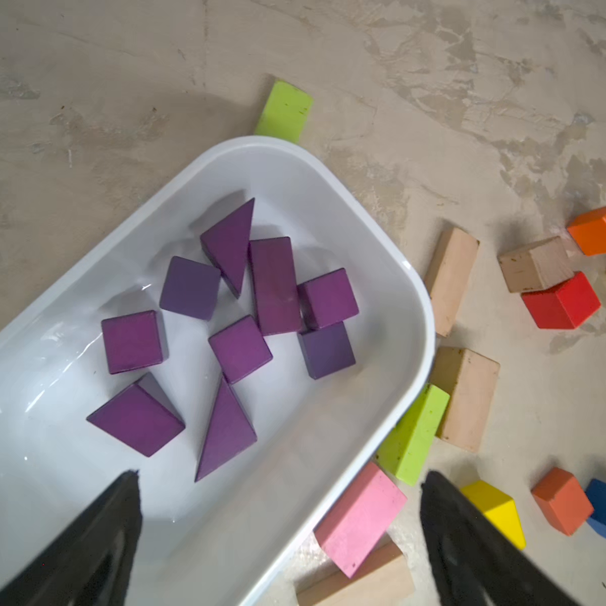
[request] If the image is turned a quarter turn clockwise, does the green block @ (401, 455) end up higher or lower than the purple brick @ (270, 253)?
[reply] Lower.
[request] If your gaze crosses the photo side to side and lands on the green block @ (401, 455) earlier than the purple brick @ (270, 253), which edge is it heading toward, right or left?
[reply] Left.
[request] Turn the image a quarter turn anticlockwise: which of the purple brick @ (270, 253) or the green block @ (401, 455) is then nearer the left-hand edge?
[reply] The purple brick.
